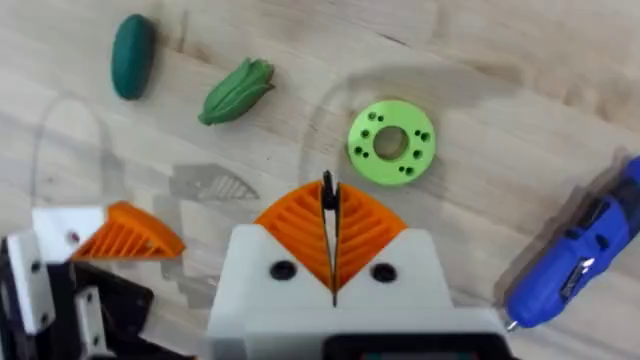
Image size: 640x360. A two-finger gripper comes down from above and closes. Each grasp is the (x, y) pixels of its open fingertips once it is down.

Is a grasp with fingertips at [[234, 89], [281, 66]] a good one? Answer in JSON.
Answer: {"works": false, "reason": "finger_hits_object"}

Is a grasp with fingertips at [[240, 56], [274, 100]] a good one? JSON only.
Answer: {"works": true}

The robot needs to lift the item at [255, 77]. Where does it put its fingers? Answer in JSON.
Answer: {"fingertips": [[222, 73], [257, 116]]}

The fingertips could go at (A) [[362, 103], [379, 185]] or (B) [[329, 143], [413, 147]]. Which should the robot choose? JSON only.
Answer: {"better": "A", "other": "finger_hits_object"}

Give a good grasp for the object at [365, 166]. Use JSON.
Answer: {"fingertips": [[386, 144], [433, 110]]}

